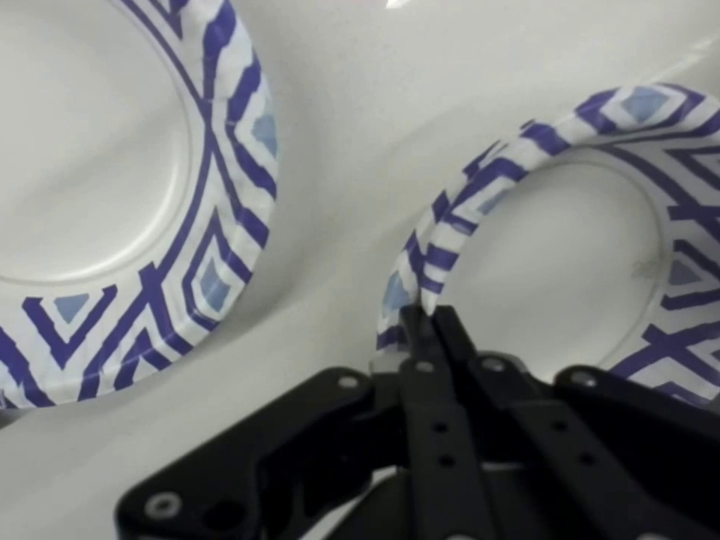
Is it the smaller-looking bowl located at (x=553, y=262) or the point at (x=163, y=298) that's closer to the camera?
The point at (x=163, y=298)

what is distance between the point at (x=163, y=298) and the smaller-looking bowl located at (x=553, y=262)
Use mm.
Around 145 mm

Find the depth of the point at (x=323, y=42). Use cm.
Around 17.3 cm

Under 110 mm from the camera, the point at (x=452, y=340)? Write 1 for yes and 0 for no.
0

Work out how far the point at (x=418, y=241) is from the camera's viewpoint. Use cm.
Around 16.6 cm

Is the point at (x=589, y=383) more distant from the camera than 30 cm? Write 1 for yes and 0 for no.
0

